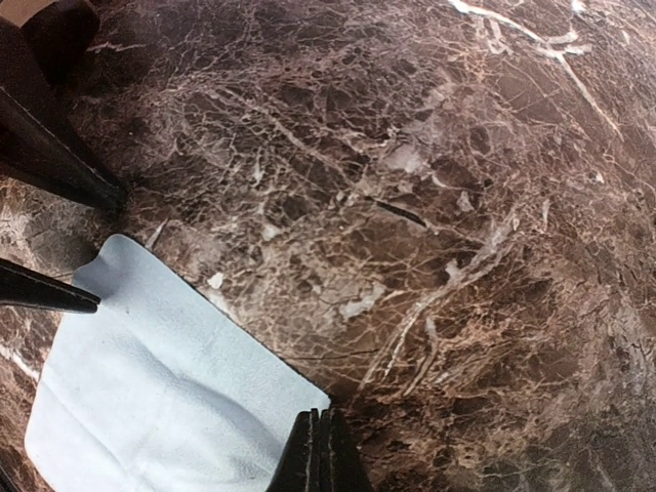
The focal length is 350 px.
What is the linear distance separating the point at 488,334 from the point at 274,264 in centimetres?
7.3

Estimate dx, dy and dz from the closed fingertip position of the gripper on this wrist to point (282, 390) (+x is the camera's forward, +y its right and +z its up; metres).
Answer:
(0.013, -0.012, 0.006)

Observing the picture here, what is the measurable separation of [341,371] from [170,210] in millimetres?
83

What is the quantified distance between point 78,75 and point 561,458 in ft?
0.92

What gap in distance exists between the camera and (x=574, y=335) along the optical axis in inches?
3.79

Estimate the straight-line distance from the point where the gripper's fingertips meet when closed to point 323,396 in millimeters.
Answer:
12

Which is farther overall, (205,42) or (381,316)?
(205,42)

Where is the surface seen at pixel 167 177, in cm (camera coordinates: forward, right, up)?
(12.5, -5.8, 2.6)

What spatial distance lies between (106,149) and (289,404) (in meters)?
0.13

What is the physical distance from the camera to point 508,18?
11.8cm

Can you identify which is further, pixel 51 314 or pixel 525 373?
pixel 51 314

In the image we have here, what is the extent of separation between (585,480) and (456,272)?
100mm

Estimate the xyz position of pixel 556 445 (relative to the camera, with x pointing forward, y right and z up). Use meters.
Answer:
(0.090, 0.083, -0.070)

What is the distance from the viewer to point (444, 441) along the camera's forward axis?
97 mm

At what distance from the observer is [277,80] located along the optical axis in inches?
4.94

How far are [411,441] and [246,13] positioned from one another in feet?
0.60

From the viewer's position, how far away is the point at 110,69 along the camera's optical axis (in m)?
0.14

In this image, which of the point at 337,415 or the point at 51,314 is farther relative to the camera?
the point at 51,314

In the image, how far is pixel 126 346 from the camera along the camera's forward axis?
116 mm

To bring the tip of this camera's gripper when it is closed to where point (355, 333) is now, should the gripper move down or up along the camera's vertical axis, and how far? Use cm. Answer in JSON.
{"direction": "up", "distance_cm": 2.5}

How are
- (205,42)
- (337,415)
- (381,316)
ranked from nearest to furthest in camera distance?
1. (337,415)
2. (381,316)
3. (205,42)

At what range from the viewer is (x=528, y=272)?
4.03 inches

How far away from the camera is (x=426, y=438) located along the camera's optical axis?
0.10 meters

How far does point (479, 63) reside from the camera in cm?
11.6

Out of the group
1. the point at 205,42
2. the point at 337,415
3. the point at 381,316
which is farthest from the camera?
the point at 205,42

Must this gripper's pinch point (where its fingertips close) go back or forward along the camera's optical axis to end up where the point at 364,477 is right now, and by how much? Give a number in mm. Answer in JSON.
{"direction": "back", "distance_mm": 32}

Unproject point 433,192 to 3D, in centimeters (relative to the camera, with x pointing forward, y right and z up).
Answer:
(11.1, 3.8, 1.8)
